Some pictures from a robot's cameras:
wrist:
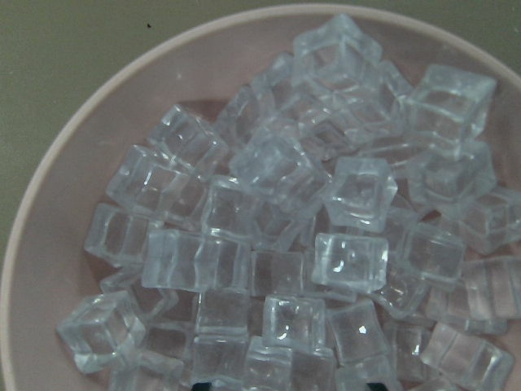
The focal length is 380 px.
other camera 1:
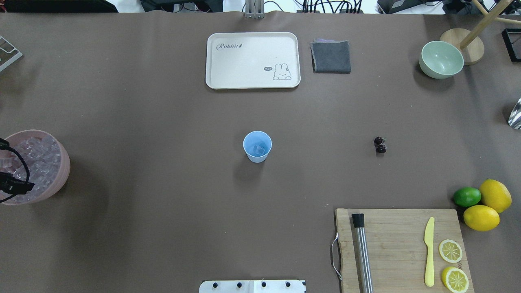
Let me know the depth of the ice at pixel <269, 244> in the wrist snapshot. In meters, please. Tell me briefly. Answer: Maybe 0.163 metres.
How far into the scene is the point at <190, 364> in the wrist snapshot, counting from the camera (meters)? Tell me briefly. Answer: Depth: 0.164 metres.
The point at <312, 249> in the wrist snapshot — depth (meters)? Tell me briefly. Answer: About 0.160 metres.
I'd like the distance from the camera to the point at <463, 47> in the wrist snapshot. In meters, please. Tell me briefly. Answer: Approximately 0.116 metres.
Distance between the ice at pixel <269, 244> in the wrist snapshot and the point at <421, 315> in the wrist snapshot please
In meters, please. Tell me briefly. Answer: roughly 0.069 metres
